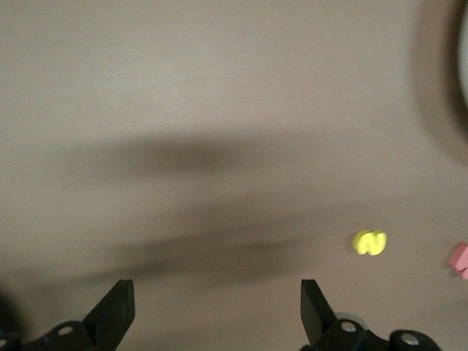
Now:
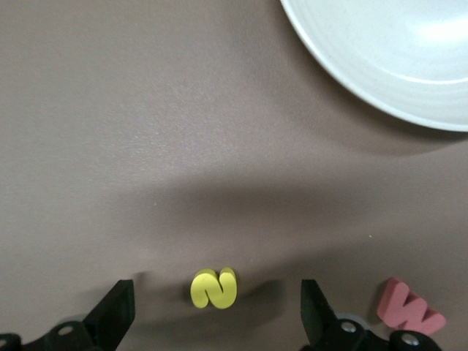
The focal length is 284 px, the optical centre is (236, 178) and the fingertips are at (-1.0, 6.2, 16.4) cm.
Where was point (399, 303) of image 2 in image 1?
[466, 258]
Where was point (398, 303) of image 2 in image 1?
[465, 257]
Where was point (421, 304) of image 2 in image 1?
out of view
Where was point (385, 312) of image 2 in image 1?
[456, 263]
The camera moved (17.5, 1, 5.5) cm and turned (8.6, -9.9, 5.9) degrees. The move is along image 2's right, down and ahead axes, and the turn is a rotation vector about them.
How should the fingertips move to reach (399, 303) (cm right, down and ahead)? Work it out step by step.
Same point in image 1: (466, 258)
Lens distortion: small
Corrected for the turn = (466, 258) rotated by (-8.6, 9.9, -5.9) degrees = (591, 293)
Shift in x = 591 - 399 = 192 px
Pixels from centre = 591 - 236 = 355 px
Depth = (focal length * move right - pixels from centre * move ahead) / shift = (284 * 17.5 - 355 * 5.5) / 192 = (4970 - 1952.5) / 192 = 3017.5 / 192 = 15.7 cm
Right of the camera = (x - centre x) * depth / focal length = (399 - 236) * 15.7 / 284 = 9.0 cm
Down from the camera = (y - centre y) * depth / focal length = (303 - 178) * 15.7 / 284 = 6.9 cm
Offset = (right, down, depth) - fingertips = (9.0, 6.9, 15.7) - (-1.0, 6.2, 16.4) = (10.0, 0.7, -0.7) cm
Between the fingers? no
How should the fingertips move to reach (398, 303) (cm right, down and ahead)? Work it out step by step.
Same point in image 1: (465, 257)
Lens distortion: small
Corrected for the turn = (465, 257) rotated by (-8.6, 9.9, -5.9) degrees = (589, 292)
Shift in x = 589 - 398 = 191 px
Pixels from centre = 589 - 236 = 353 px
Depth = (focal length * move right - pixels from centre * move ahead) / shift = (284 * 17.5 - 353 * 5.5) / 191 = (4970 - 1941.5) / 191 = 3028.5 / 191 = 15.9 cm
Right of the camera ~ 9.2 cm
Down from the camera ~ 7.1 cm
Offset = (right, down, depth) - fingertips = (9.2, 7.1, 15.9) - (-1.0, 6.2, 16.4) = (10.2, 0.9, -0.5) cm
Between the fingers? no
